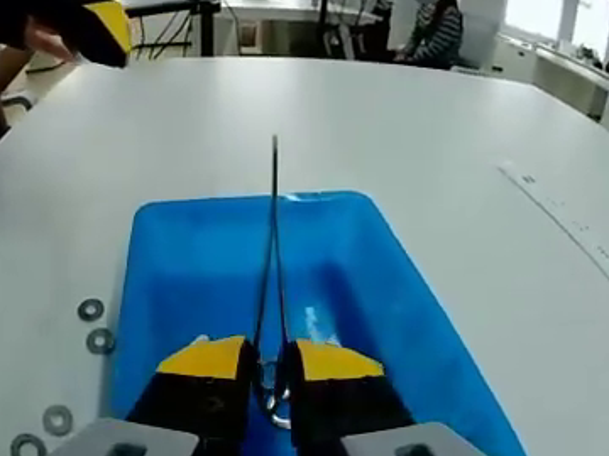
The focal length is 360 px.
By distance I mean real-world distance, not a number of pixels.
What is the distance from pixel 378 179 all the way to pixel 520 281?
153mm

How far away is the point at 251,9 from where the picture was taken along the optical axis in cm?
176.7

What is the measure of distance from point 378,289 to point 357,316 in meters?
0.02

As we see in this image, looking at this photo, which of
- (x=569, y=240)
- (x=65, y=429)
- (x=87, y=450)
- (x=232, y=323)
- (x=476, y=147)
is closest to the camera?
(x=87, y=450)

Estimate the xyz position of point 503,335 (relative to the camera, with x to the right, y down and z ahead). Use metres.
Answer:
(0.121, 0.069, 0.187)

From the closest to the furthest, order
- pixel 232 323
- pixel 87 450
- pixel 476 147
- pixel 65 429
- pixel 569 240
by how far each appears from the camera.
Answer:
1. pixel 87 450
2. pixel 65 429
3. pixel 232 323
4. pixel 569 240
5. pixel 476 147

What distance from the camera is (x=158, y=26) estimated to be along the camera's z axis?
11.119ft

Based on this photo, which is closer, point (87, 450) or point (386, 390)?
point (87, 450)

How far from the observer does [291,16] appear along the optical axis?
5.927 feet

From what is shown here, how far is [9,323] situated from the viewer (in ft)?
0.47

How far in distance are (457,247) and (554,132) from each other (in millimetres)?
463

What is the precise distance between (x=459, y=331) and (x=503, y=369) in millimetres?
36

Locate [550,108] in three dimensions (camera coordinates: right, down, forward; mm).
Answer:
(587, -252, 658)

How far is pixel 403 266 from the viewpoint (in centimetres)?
15.5

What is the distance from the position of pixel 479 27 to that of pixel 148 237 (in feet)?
8.00

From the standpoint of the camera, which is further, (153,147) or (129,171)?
(153,147)

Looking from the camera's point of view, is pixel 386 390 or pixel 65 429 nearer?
pixel 386 390

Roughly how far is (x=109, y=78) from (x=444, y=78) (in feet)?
2.18

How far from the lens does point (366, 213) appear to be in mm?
185

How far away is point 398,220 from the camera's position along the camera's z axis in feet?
0.88

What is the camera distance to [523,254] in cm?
24.9

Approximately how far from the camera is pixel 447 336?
12.5 cm

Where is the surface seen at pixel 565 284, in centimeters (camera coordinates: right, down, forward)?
(20.4, 5.2, 22.2)
